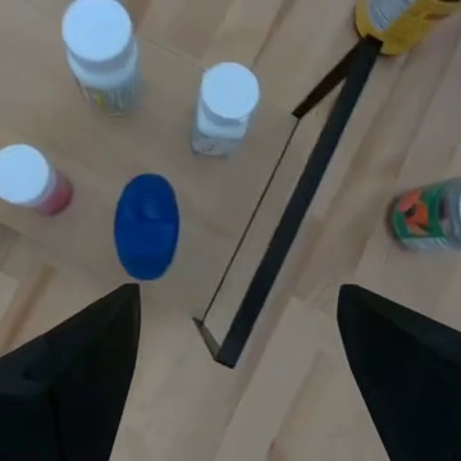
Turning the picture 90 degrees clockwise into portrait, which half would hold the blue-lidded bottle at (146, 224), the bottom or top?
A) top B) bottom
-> A
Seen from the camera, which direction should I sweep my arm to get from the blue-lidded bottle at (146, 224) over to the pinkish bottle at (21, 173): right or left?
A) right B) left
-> B
